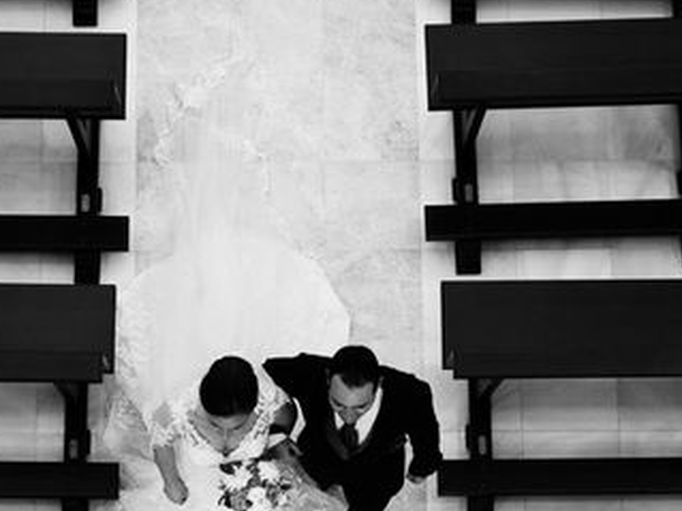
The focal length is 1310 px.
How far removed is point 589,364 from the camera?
3925 mm

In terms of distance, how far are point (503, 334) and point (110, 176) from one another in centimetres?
154

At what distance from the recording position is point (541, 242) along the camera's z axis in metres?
4.62

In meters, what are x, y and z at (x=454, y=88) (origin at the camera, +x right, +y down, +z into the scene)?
(0.35, -0.52, 4.10)

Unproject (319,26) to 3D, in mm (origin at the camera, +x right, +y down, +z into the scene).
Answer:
(-77, -819, 4736)

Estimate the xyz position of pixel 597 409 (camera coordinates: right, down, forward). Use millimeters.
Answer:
(877, 527, 4505)

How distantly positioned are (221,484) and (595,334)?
1.20 meters

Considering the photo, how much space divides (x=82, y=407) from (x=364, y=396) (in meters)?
1.37

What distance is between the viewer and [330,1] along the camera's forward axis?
4.76 metres

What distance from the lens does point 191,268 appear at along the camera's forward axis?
4275 millimetres

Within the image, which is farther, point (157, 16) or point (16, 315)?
point (157, 16)

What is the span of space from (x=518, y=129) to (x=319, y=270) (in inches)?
35.3

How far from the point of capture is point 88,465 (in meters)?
4.28

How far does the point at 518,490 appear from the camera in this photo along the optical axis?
4346 mm

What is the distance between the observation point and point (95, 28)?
4.71 metres

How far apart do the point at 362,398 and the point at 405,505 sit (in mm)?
1225

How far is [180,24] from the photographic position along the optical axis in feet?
15.5

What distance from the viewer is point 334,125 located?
4.66 m

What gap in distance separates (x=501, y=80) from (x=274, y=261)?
3.07 feet

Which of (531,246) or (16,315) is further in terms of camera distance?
(531,246)
